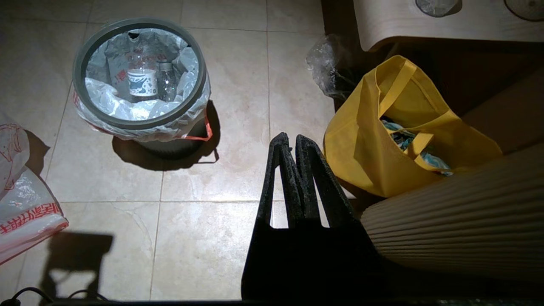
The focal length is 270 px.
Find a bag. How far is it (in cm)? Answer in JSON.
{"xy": [395, 92], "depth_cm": 56.7}
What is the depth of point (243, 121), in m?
0.84
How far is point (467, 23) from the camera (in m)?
0.52
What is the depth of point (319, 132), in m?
0.86
